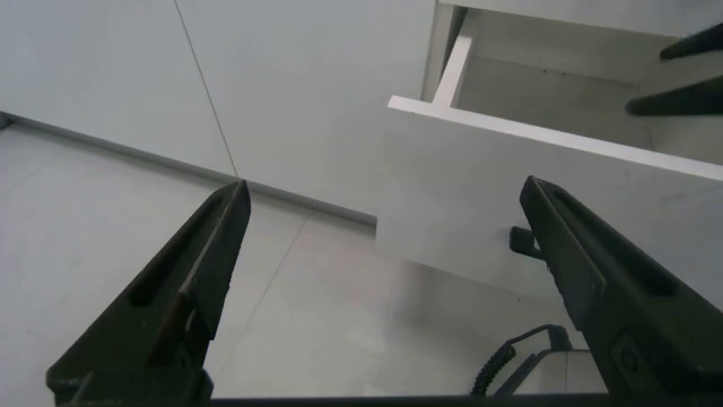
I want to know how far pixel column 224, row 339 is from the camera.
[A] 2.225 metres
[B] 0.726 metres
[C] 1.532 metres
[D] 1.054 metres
B
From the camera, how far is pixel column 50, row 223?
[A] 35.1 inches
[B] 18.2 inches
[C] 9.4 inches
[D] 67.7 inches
A
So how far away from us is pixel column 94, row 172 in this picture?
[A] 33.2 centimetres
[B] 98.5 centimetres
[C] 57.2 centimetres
B
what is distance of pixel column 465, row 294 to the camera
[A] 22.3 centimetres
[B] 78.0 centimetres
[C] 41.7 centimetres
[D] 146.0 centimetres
B
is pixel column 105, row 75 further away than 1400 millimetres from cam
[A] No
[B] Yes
A
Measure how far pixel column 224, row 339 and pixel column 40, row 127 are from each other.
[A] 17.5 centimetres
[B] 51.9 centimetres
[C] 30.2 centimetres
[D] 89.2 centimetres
D
